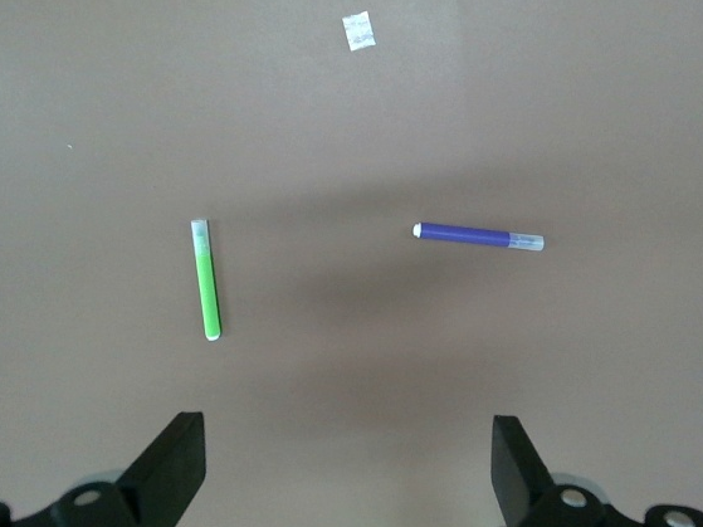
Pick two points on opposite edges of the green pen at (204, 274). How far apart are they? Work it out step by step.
Real size: about 13.3 cm
Edges: (198, 219), (213, 340)
Size in pixels = sqrt((213 - 198)^2 + (340 - 219)^2) = 122 px
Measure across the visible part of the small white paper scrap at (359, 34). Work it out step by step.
Real size: about 2.8 cm
Edges: (354, 15), (363, 47)
Size in pixels = sqrt((363 - 354)^2 + (47 - 15)^2) = 33 px
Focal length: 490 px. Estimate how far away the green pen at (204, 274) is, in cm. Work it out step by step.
Depth = focal length * real size / size in pixels = 490 * 13.3 / 122 = 53.4 cm
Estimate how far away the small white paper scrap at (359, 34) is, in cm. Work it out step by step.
Depth = focal length * real size / size in pixels = 490 * 2.8 / 33 = 41.6 cm
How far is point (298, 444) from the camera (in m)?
0.569
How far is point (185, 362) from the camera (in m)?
0.541
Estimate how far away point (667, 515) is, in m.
0.097
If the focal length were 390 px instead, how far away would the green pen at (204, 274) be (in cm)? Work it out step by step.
Depth = focal length * real size / size in pixels = 390 * 13.3 / 122 = 42.5 cm
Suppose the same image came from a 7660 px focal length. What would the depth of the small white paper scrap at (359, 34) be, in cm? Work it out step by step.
Depth = focal length * real size / size in pixels = 7660 * 2.8 / 33 = 649.9 cm
